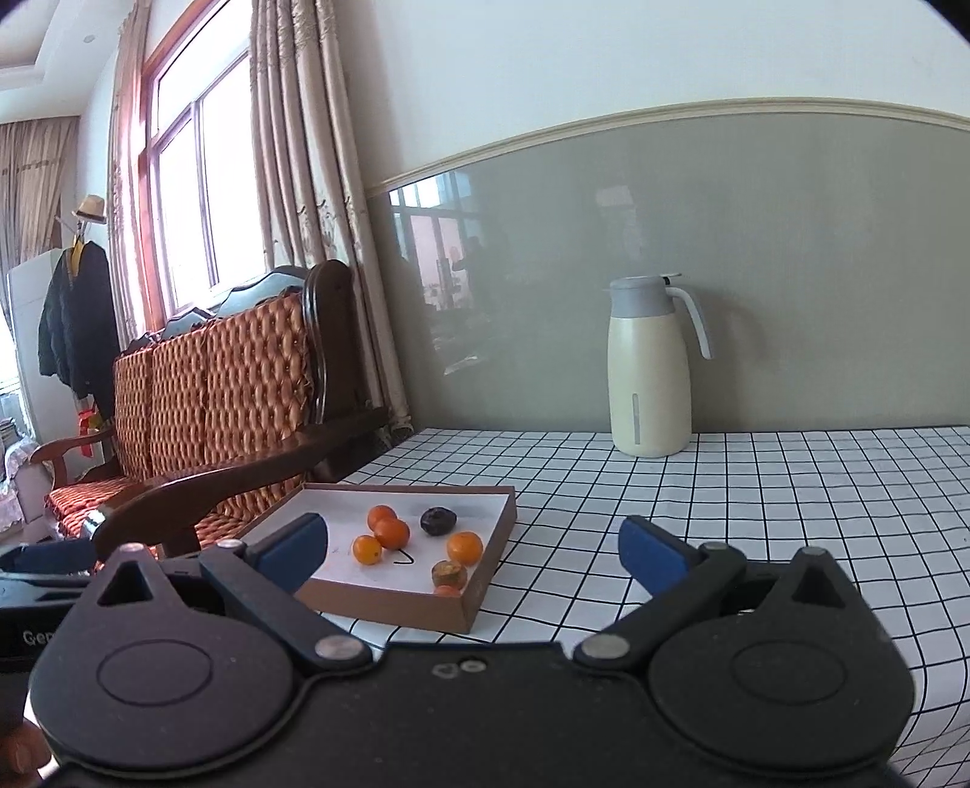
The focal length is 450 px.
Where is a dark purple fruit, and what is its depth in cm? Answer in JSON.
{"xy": [439, 520], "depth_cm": 54.6}
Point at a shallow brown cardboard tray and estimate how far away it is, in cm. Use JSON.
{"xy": [457, 612], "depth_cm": 36.8}
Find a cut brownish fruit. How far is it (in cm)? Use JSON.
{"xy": [448, 571], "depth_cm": 43.7}
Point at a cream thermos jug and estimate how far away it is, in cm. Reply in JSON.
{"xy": [652, 370], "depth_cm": 62.9}
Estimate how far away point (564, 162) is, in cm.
72.4
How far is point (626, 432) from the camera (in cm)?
67.8
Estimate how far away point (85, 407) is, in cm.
178.0
